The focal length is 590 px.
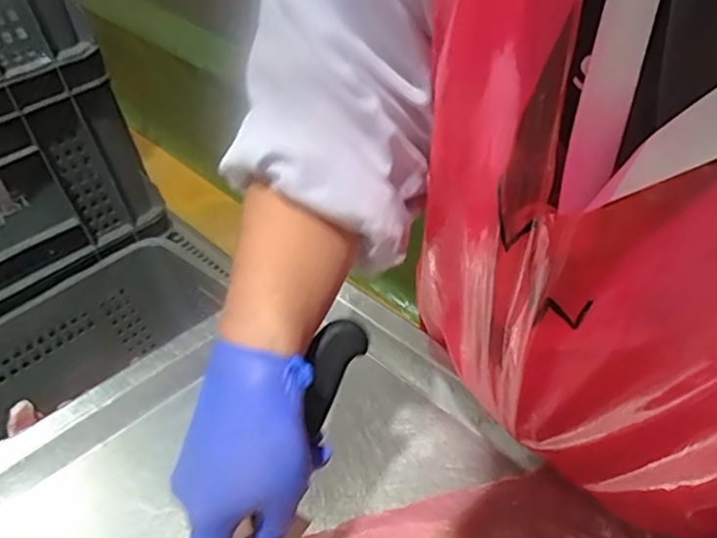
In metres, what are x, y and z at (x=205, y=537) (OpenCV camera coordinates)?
(-0.085, 0.152, 0.327)

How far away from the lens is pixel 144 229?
1.016 m

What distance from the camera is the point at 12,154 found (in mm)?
850

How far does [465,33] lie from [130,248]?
2.633 feet

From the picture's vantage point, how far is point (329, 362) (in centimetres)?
36.5

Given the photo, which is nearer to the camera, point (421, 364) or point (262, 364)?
point (262, 364)

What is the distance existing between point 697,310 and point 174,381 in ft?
1.674

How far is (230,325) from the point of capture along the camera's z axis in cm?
33.2

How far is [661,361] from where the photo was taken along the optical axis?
24.0cm

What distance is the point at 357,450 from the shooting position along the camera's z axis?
544 mm

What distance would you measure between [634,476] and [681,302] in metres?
0.134

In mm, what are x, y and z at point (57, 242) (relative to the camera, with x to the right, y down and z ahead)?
(-421, -27, 938)

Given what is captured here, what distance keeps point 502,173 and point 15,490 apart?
497 mm

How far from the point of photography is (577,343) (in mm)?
282

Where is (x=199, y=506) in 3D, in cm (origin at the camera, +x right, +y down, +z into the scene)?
(-8.7, 13.2, 32.6)

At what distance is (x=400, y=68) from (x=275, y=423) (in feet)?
0.703

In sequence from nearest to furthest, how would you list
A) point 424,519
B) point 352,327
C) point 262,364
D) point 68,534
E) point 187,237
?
point 262,364 < point 352,327 < point 424,519 < point 68,534 < point 187,237

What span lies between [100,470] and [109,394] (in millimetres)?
75

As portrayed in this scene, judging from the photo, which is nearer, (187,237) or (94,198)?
(94,198)

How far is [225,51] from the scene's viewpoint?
2.578 metres

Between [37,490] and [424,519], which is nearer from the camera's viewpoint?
[424,519]

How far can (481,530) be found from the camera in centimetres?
39.9

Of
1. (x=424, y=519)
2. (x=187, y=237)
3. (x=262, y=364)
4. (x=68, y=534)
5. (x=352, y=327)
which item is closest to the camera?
(x=262, y=364)
